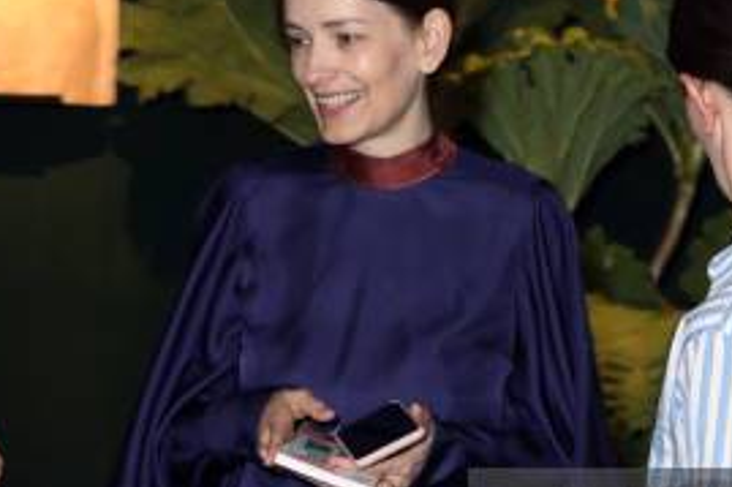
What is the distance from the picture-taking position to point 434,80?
16.4 feet

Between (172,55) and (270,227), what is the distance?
4.72ft

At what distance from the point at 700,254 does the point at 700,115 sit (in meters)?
2.67

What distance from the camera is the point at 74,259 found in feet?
16.4

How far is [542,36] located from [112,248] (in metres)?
0.93

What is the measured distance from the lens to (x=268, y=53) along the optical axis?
484 cm

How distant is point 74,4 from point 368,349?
5.32 ft

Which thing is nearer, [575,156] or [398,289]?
[398,289]

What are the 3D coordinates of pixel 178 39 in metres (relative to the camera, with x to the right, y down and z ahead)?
(-0.35, -0.38, 4.84)

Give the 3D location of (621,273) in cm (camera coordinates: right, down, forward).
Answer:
(50, 6, 510)

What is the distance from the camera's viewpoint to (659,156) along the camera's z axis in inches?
229

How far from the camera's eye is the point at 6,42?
15.5 ft

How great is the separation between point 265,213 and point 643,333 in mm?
1637

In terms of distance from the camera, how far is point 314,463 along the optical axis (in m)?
3.13

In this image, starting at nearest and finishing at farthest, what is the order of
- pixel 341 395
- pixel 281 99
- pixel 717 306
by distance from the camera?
pixel 717 306 < pixel 341 395 < pixel 281 99

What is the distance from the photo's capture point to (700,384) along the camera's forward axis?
2258 mm

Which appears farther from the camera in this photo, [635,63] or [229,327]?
[635,63]

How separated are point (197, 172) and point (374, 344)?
5.99ft

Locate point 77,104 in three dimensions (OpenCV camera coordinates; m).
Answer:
(-0.55, -0.26, 4.92)

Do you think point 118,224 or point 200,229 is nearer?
point 200,229

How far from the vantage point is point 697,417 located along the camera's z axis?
2.26 m

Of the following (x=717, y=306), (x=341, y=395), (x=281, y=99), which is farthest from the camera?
(x=281, y=99)

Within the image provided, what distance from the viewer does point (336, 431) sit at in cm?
319
